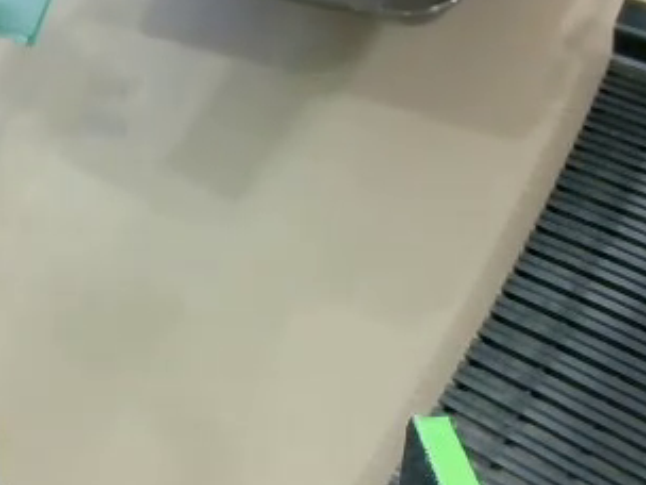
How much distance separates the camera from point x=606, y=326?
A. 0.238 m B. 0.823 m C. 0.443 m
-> C
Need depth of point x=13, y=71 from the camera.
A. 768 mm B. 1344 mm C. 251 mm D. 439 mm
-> A
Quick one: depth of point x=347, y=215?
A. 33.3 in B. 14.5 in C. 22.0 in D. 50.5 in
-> C
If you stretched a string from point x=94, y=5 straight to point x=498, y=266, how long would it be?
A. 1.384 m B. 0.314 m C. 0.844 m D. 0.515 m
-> D
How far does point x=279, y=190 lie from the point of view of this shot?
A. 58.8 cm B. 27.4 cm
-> A
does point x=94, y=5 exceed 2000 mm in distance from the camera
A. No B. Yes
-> A
